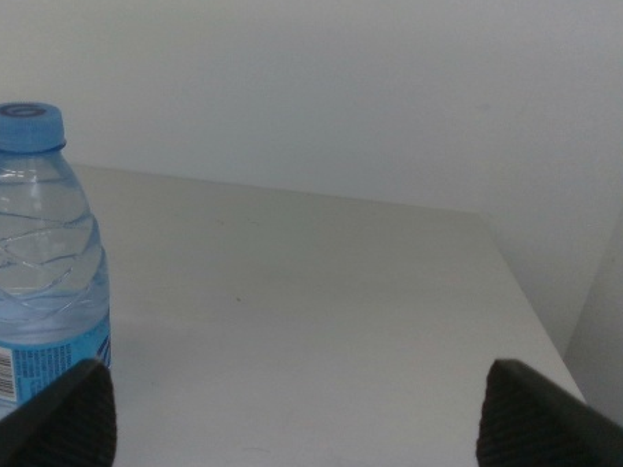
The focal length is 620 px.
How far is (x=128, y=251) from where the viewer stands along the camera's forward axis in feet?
1.590

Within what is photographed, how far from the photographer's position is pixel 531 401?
0.101 meters

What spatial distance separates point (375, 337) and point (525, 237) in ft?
1.013

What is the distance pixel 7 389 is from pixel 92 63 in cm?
39.2

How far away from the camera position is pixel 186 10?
1.879 feet

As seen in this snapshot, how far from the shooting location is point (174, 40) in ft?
1.920

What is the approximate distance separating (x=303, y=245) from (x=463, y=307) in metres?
0.142

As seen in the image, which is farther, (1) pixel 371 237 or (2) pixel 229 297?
(1) pixel 371 237

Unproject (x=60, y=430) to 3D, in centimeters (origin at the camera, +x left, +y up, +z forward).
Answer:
(3.6, -2.9, 8.8)

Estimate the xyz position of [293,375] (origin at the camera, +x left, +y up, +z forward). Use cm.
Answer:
(1.1, -8.9, 38.8)

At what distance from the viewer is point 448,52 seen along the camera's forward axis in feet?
1.942

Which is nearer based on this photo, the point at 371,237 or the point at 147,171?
the point at 371,237

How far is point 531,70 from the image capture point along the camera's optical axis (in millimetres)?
600

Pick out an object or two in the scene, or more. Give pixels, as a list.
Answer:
- water bottle [37, 255]

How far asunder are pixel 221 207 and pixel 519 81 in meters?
0.307

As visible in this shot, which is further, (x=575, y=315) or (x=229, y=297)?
(x=575, y=315)

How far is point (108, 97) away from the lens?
2.008ft

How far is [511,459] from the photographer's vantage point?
108mm
